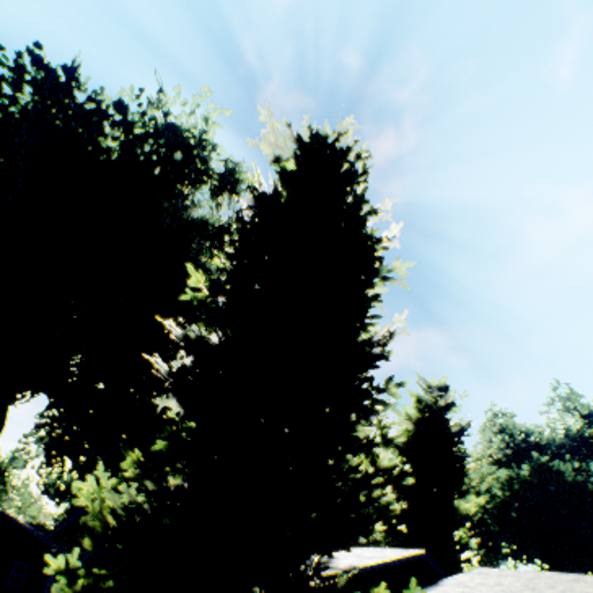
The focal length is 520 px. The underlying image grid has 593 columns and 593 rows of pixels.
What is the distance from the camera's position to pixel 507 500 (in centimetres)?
5620

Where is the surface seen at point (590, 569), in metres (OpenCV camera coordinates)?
(26.19, 24.61, 46.11)

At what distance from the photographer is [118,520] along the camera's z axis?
606 centimetres

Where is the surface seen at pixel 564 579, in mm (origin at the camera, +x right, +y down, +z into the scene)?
(9388, 10016, 18017)

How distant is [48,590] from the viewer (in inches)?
740

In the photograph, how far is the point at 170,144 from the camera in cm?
4287

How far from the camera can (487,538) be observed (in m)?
58.0

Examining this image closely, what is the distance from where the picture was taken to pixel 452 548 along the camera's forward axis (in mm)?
36987

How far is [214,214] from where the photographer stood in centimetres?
4255

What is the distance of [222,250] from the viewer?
42.1 metres

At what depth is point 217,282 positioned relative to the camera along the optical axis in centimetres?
4618

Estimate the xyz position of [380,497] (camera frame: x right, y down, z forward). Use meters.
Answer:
(1.28, 3.14, 7.87)
